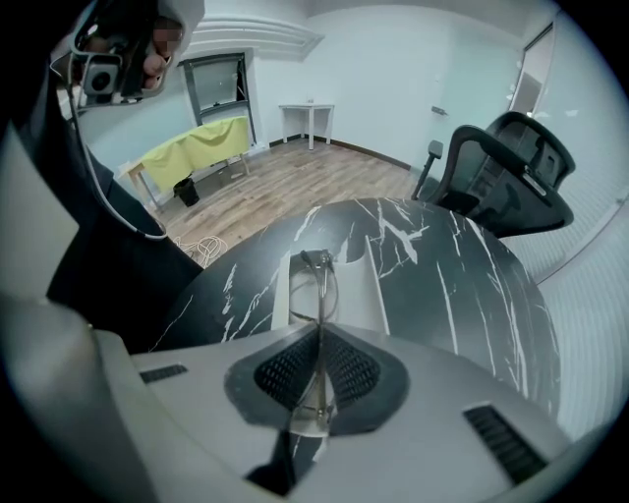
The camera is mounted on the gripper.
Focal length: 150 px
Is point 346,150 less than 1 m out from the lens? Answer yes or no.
no
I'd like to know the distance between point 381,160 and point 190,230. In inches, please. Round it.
Roughly 111 in in a straight line.
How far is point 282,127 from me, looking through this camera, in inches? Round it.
90 in from the camera.
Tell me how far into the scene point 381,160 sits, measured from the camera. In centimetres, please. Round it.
Around 215 cm.
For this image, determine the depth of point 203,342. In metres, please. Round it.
Point 203,342 sits about 0.12 m away.
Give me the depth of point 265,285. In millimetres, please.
The depth is 162 mm.
